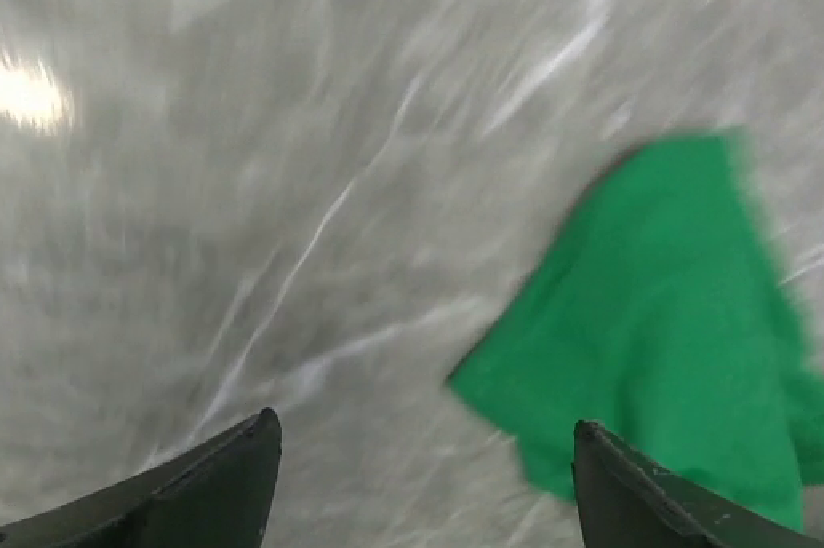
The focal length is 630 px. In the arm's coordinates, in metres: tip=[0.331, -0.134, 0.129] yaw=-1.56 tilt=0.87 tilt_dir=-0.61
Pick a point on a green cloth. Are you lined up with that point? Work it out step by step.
Green cloth: pixel (655, 328)
Where the gripper would land if lowered straight down: (274, 355)
Error right in the picture ≈ 0.158 m
Error up in the picture ≈ 0.004 m
Picture right, in the arm's axes = (cos(yaw), sin(yaw)) = (cos(-1.56), sin(-1.56)) = (0.011, -1.000)
Picture up, in the arm's axes = (-sin(yaw), cos(yaw)) = (1.000, 0.011)
Move = error right · picture right + error up · picture up = 0.158 · (0.011, -1.000) + 0.004 · (1.000, 0.011) = (0.006, -0.158) m
Target = tip + move = (0.331, -0.134) + (0.006, -0.158) = (0.337, -0.292) m
Length of the move = √(0.006² + (-0.158)²) = 0.158 m
Lined up (within 0.02 m)? 0.158 ≥ 0.02, so no
